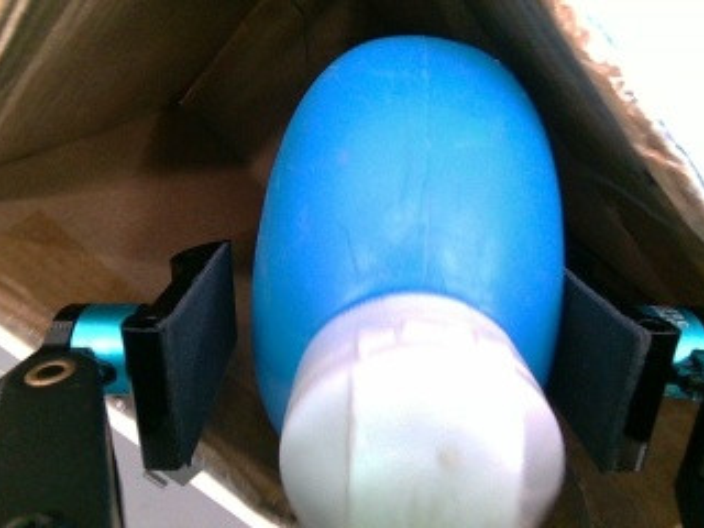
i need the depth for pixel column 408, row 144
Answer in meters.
0.076 meters.
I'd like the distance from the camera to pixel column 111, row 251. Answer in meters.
It's about 0.112 meters away.
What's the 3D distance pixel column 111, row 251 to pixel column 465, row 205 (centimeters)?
Around 8.4 centimeters.
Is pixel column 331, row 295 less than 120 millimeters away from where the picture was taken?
Yep.
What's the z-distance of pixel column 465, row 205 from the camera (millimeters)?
That's 73 millimeters.
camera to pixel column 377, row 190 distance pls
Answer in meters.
About 0.073 meters from the camera.
